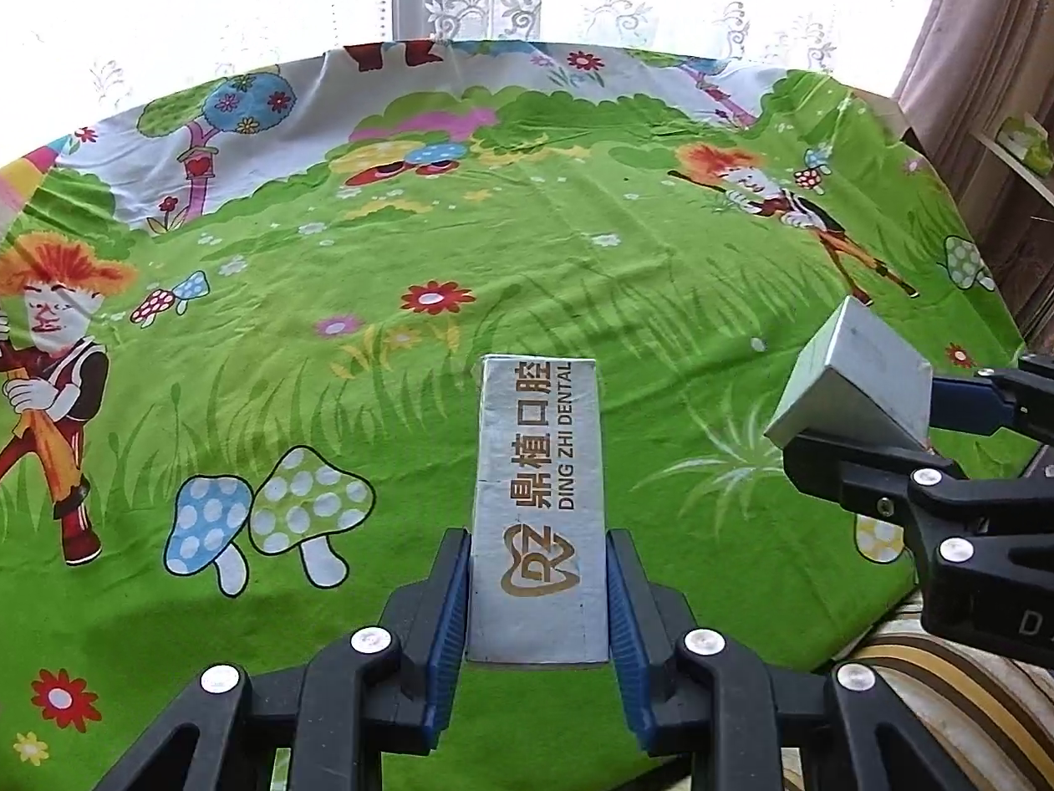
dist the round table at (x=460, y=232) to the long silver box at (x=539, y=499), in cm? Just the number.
26.3
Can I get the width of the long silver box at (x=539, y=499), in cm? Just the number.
3.0
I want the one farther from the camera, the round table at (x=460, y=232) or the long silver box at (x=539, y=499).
round table
